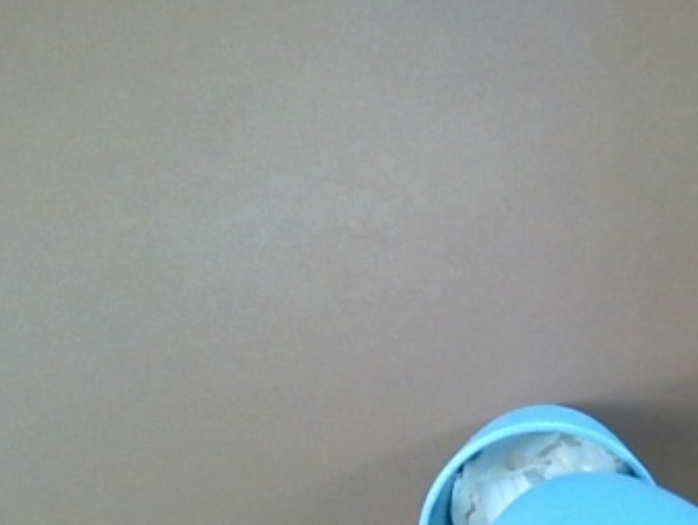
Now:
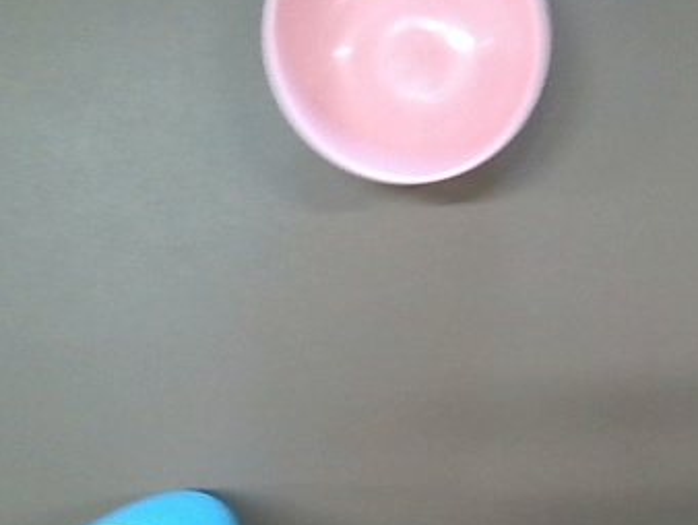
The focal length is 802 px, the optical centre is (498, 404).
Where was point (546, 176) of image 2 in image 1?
out of view
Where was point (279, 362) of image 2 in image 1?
[645, 207]
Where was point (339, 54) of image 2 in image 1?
out of view
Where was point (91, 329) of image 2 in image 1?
[390, 210]
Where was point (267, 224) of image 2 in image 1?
[605, 14]
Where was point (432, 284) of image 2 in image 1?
out of view
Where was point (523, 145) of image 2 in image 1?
out of view
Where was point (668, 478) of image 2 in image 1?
out of view
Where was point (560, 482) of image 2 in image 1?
out of view
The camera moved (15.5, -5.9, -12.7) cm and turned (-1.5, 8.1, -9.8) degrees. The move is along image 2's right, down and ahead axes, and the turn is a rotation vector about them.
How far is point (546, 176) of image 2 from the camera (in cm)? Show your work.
Match in image 1: out of view, so can't triangulate
Depth by eye ≈ 45.4 cm
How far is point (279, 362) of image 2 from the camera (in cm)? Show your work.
Match in image 1: (645, 207)
Lens distortion: small
With the camera's turn undone = (645, 207) rotated by (1.5, -8.1, 9.8) degrees = (564, 207)
Shift in x = 564 − 279 = 285 px
Pixels from centre = 564 − 498 = 66 px
Depth = (focal length × move right − pixels from centre × move ahead) / shift = (802 × 15.5 − 66 × (-12.7)) / 285 = (12431 − (-838.2)) / 285 = 13269.2 / 285 = 46.6 cm
